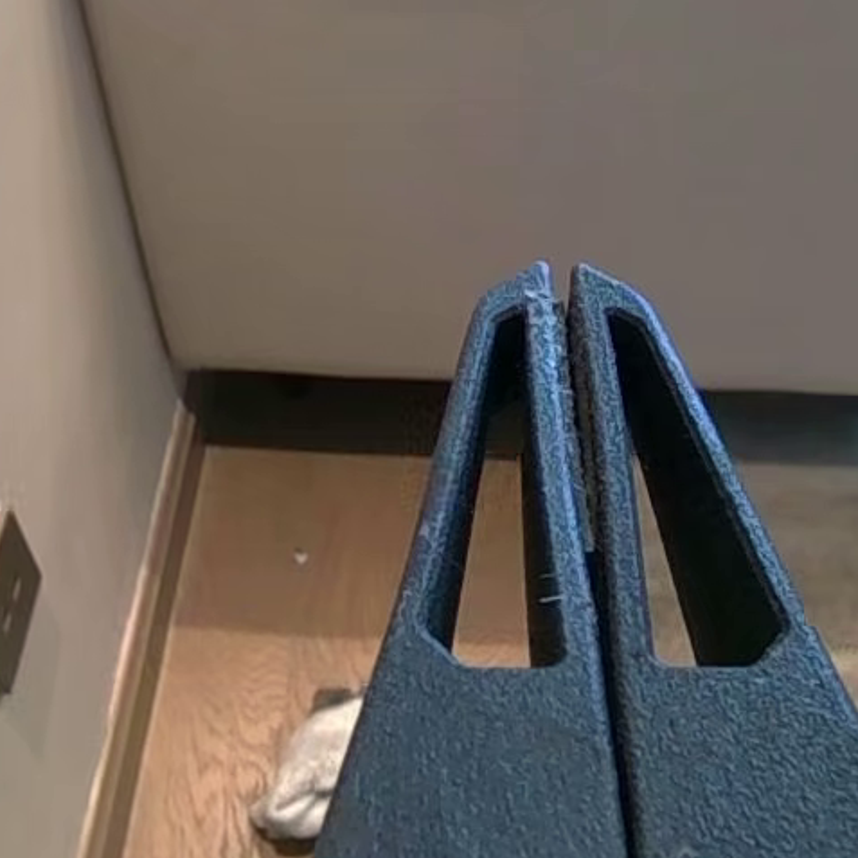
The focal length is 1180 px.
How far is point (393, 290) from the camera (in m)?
1.000
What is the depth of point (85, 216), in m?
0.831
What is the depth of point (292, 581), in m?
1.120
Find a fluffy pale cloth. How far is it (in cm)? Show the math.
Position in the image: (286, 813)
Endpoints: (278, 838), (324, 702)
Size in pixels = √((324 − 278)² + (838 − 702)²) = 144 px
True size ≈ 11.1 cm
Distance from the camera = focal length × true size / size in pixels = 1180 × 11.1 / 144 = 91.0 cm
